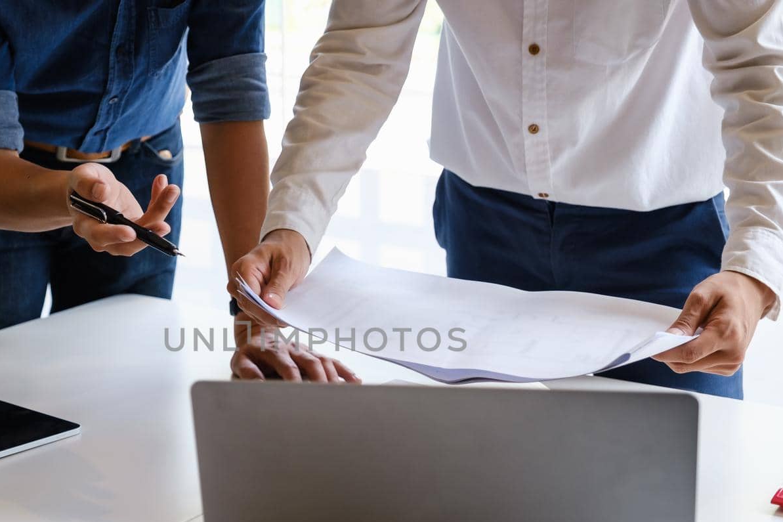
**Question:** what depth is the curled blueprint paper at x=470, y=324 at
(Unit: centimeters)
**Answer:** Roughly 145.2 cm from the viewpoint.

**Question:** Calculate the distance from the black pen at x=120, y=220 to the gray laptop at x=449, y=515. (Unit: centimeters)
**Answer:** Close to 59.6 cm.

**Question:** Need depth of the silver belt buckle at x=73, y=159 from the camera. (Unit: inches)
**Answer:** Looks like 75.1 in.

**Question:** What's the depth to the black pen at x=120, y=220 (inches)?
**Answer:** 61.8 in from the camera.

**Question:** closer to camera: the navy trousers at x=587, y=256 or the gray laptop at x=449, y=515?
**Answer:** The gray laptop is closest.

